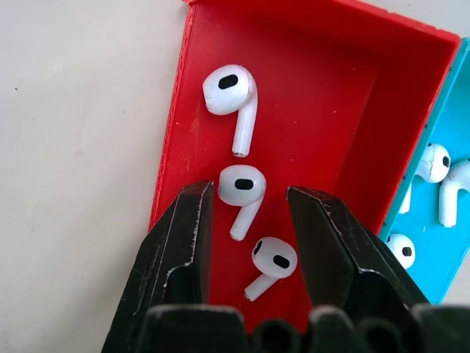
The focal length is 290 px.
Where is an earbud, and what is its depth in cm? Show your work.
Position in the image: (229, 88)
Opposite edges: (223, 66), (246, 156)
Size in pixels = √((246 - 223)² + (156 - 66)²) = 93 px
Real size ≈ 3.0 cm
Distance from the camera = focal length · real size / size in pixels = 290 · 3.0 / 93 = 9.4 cm
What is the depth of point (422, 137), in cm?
8.4
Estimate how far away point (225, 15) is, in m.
0.092
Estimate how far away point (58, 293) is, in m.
0.115
